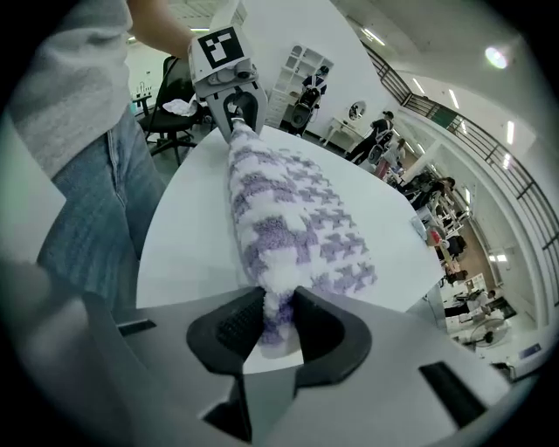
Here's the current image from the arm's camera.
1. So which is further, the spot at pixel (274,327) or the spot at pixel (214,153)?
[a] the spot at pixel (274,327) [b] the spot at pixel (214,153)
[b] the spot at pixel (214,153)
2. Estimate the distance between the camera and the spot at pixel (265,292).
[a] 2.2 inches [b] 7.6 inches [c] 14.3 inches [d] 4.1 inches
[d] 4.1 inches
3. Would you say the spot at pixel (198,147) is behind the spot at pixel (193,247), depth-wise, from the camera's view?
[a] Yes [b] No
[a] Yes
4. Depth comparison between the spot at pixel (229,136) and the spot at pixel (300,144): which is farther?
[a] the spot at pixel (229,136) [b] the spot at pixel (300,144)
[b] the spot at pixel (300,144)
